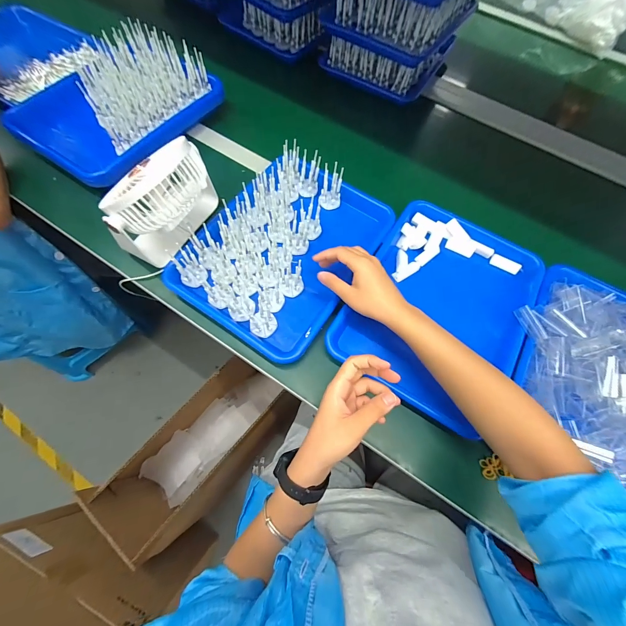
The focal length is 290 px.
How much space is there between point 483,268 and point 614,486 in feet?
1.153

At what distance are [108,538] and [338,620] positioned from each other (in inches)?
22.89

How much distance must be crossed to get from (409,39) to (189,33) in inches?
28.23

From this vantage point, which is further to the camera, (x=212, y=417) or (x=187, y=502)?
(x=212, y=417)

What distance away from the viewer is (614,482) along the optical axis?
0.242m

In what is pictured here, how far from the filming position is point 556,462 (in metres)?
0.268

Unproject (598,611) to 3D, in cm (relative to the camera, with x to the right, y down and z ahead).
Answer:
(18.9, 19.8, 19.2)

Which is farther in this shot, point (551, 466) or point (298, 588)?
point (551, 466)

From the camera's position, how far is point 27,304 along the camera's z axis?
682 mm

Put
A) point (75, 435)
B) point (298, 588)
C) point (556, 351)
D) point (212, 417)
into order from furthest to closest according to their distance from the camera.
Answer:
1. point (75, 435)
2. point (212, 417)
3. point (556, 351)
4. point (298, 588)

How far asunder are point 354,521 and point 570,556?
0.256 m

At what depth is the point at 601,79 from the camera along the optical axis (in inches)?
40.30

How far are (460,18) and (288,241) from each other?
2.243ft

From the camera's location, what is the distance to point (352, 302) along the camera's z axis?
37.8cm

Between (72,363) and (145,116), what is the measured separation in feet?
2.783

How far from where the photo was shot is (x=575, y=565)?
213 millimetres

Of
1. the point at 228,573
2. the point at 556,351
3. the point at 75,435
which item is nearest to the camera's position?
the point at 228,573

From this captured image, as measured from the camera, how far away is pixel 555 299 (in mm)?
449

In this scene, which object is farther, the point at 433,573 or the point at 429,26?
the point at 429,26

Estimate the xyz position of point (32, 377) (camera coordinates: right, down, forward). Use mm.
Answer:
(-1002, 231, 1036)

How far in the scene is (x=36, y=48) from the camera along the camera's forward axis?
0.707 metres

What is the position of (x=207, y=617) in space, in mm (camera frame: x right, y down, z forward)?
(-81, 234, 222)

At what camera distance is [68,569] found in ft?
1.631
